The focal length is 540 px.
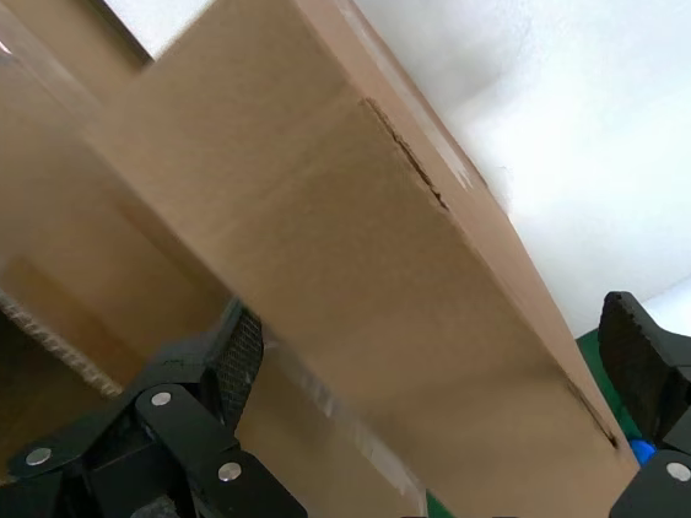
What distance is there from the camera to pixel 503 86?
0.947 ft

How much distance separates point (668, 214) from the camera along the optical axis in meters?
0.33

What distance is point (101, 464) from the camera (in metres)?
0.10

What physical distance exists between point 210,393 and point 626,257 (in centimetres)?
31.4

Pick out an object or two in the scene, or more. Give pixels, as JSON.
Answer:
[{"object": "small box", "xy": [357, 222]}]

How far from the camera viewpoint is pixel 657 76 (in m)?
0.29

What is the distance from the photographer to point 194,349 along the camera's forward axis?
5.09 inches

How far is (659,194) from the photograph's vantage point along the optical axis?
321mm

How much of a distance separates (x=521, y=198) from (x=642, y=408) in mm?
213

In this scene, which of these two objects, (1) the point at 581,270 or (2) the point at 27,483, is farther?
(1) the point at 581,270

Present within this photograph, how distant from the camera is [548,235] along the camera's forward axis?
0.34 meters

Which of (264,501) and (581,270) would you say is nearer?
(264,501)

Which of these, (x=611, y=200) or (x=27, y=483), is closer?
(x=27, y=483)

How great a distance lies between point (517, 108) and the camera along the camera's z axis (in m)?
0.29

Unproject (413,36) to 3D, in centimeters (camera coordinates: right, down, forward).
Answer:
(3.5, -11.4, 27.6)

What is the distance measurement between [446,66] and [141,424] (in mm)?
241

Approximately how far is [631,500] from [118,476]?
88mm

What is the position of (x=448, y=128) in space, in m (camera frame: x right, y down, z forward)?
(0.059, -0.074, 0.301)
